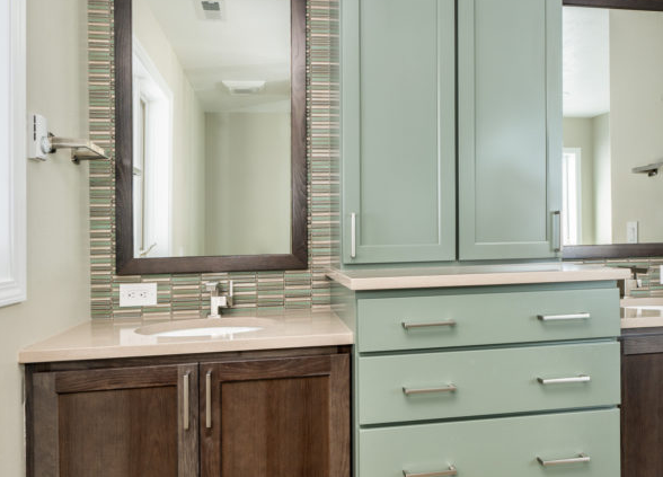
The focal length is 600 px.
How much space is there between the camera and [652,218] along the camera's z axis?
2484 millimetres

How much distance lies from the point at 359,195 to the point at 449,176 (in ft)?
1.06

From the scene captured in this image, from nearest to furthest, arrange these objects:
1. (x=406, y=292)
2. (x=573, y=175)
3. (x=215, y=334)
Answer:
(x=406, y=292)
(x=215, y=334)
(x=573, y=175)

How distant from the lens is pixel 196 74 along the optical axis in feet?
7.67

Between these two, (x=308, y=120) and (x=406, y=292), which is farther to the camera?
(x=308, y=120)

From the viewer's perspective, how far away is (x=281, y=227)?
2329 millimetres

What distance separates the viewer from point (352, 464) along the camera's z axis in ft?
5.62

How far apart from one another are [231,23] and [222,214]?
72cm

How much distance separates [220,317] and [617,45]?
198 cm

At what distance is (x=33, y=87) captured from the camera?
1.77 m

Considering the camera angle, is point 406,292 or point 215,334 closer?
point 406,292

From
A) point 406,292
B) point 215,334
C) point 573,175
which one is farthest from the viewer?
point 573,175

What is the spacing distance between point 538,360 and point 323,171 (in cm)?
110

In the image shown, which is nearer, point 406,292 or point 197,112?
point 406,292

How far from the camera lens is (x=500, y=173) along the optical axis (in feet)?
6.91

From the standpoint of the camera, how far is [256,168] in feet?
7.65

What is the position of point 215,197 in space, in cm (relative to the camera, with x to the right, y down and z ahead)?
(-42, -15, 232)

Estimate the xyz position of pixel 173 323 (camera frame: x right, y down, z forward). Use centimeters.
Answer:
(-54, 30, 216)

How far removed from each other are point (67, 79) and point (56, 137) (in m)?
0.28

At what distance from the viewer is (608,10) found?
248cm

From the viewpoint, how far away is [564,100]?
2.40 m

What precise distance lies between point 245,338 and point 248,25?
4.13 ft

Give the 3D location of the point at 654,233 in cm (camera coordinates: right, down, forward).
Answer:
(140, -2, 248)
